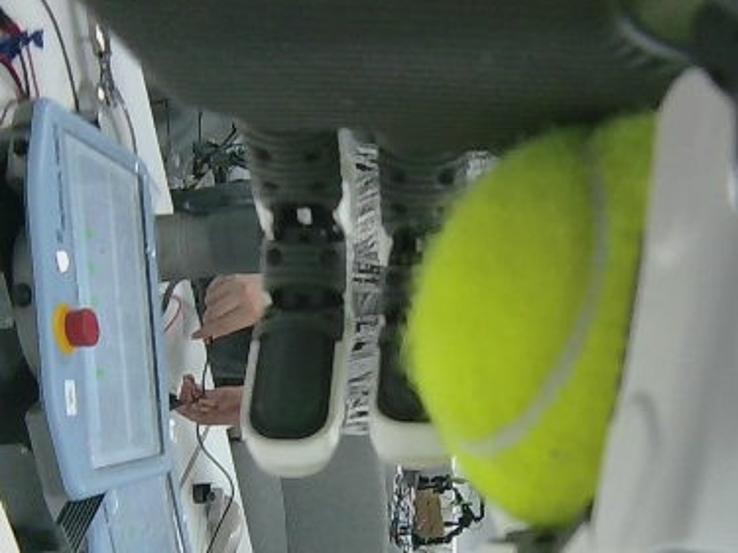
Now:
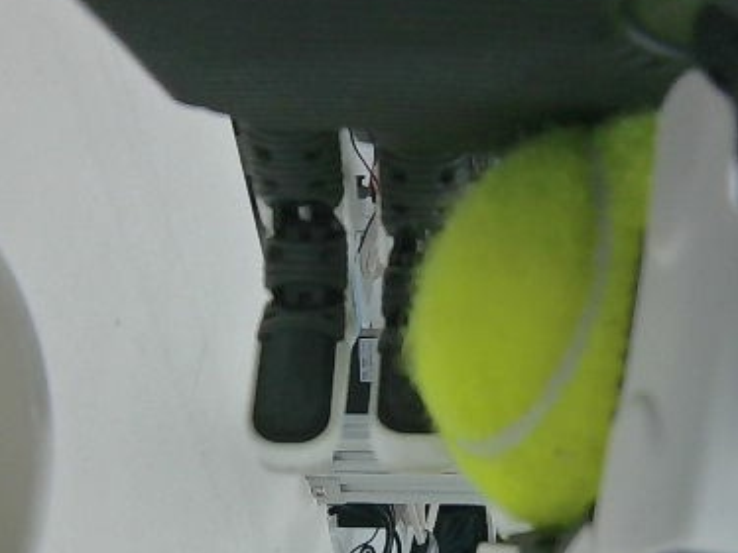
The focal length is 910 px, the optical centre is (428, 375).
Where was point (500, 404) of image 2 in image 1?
moved
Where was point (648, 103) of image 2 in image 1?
on the gripper
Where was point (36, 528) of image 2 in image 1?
out of view
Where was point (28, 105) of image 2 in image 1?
out of view
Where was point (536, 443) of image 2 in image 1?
moved
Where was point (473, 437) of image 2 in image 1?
moved
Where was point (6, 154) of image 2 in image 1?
out of view
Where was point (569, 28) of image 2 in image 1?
on the gripper
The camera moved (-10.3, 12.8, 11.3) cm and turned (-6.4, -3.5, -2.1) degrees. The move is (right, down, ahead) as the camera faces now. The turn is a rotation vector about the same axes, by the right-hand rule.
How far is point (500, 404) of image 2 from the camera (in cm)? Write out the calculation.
Match in image 1: it moved, so can't triangulate
Depth by eye: about 9.9 cm
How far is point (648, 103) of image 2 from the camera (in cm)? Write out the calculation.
Match in image 1: it moves with the camera, so can't triangulate
Depth by eye: about 9.5 cm
